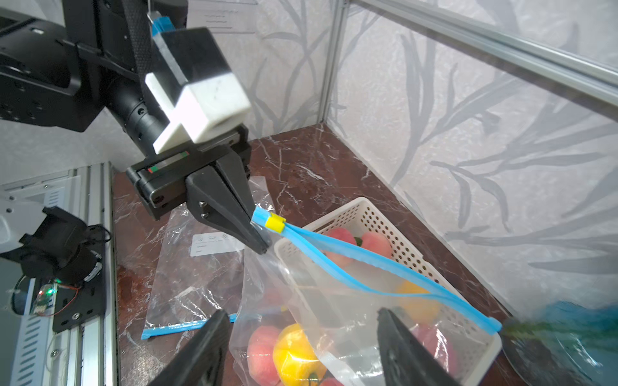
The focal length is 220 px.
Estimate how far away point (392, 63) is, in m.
0.582
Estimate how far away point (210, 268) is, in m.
0.467
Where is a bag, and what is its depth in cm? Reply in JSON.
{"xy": [198, 276], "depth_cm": 45.4}
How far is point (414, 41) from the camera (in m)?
0.518
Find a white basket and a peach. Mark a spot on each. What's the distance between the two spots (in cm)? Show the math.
White basket: pixel (357, 216), depth ≈ 55.4 cm
Peach: pixel (376, 243), depth ≈ 47.0 cm
Gap in the image plane ≈ 5.1 cm
Depth gap = 55.4 - 47.0 = 8.4 cm
Total distance = √(gap in the image plane² + depth gap²) = √(5.1² + 8.4²) = 9.8 cm
